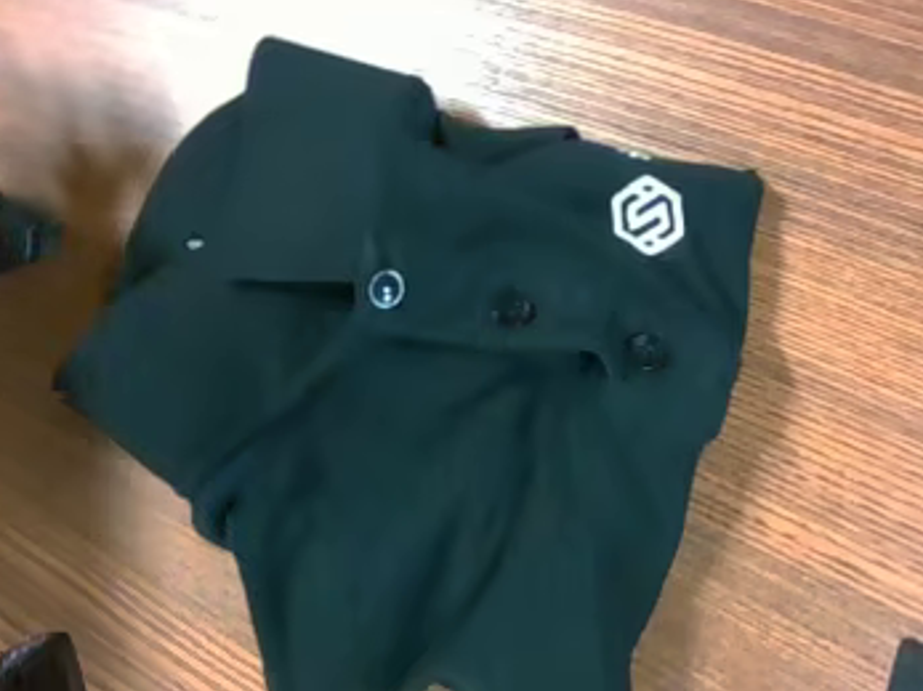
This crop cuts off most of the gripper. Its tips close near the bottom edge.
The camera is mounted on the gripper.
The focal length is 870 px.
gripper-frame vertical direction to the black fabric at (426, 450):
down
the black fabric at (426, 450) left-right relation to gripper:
left
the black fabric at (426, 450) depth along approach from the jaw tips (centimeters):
17.4
